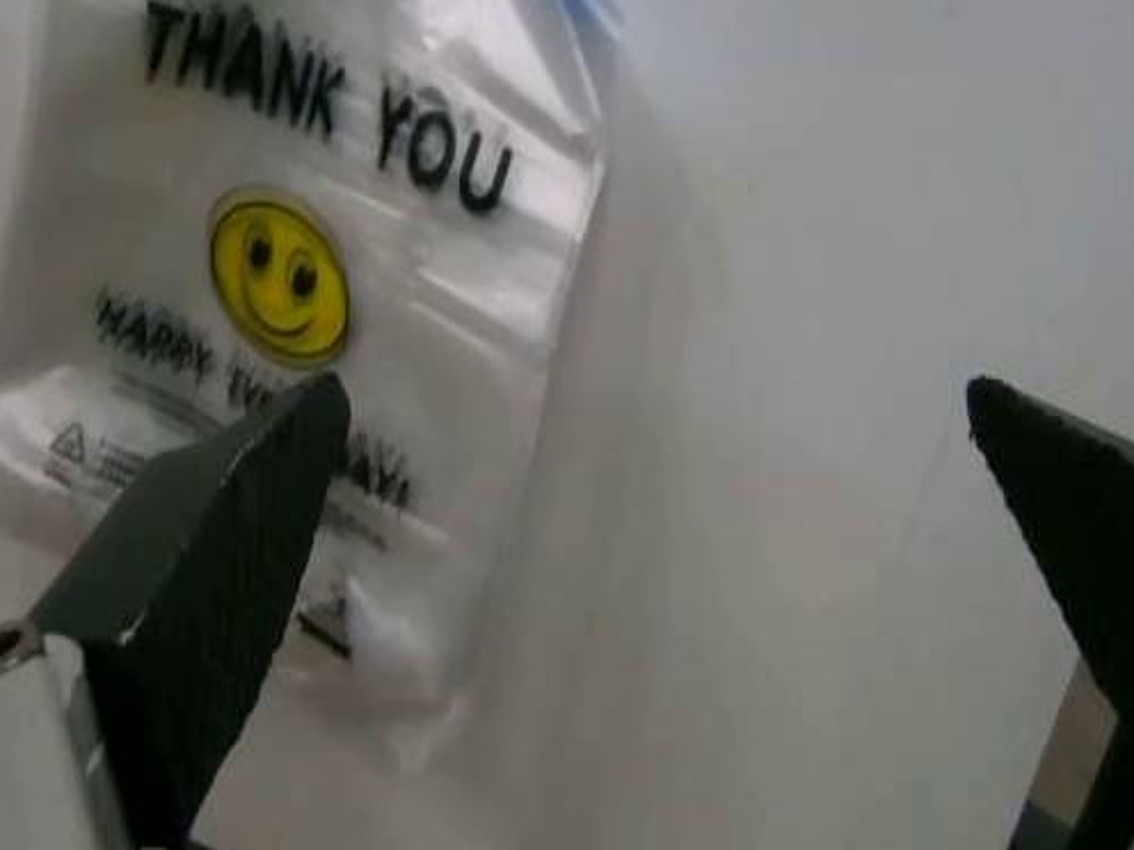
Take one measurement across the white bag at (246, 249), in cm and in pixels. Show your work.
Real span ~ 30.1 cm
Edge pixels: (12, 217), (564, 294)
Apparent span = sqrt((564 - 12)**2 + (294 - 217)**2) = 557 px
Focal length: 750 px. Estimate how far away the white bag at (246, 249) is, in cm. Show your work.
Depth = focal length * real span / apparent span = 750 * 30.1 / 557 = 40.5 cm
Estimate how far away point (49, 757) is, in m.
0.060
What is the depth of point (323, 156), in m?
0.422
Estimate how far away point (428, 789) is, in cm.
49.7
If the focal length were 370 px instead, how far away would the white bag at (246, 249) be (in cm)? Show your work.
Depth = focal length * real span / apparent span = 370 * 30.1 / 557 = 20.0 cm
